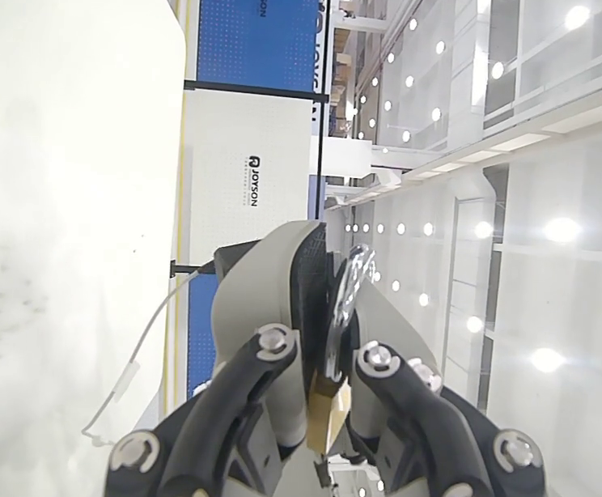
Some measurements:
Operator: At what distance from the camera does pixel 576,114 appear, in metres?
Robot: 5.52
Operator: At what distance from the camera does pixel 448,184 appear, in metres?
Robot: 8.48
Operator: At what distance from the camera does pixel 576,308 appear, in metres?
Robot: 5.94
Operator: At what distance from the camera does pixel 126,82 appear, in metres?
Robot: 0.43
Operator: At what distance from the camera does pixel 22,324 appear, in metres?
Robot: 0.27
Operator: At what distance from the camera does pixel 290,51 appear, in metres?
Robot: 3.24
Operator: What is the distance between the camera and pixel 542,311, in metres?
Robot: 6.45
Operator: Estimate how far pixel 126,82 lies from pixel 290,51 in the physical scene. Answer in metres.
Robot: 3.17
